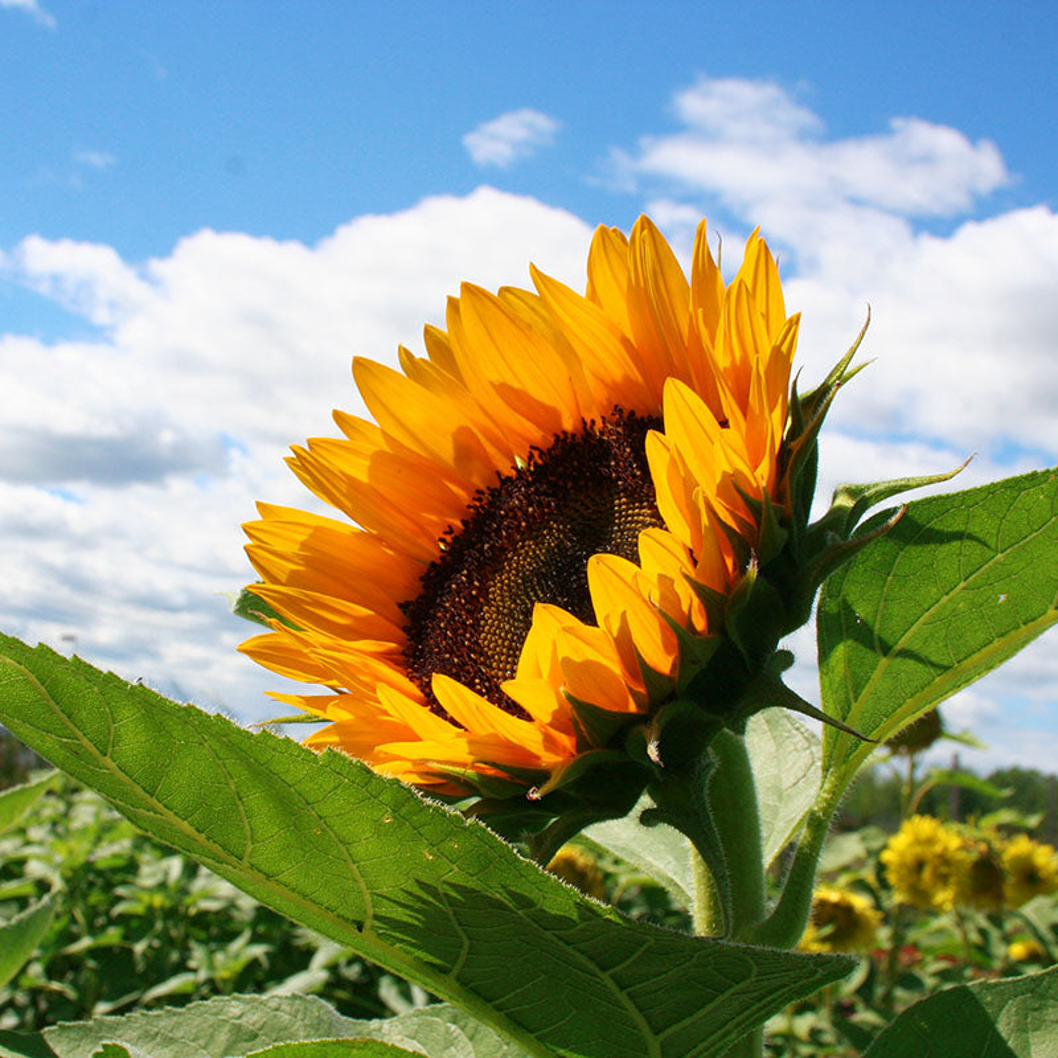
> Could you estimate how far the dark flower center at (528, 554) is from the camera (cm)? Round it. Digits only.
50
> Which object is bigger overall: the green sepal at (808, 437) or the dark flower center at (528, 554)?
dark flower center
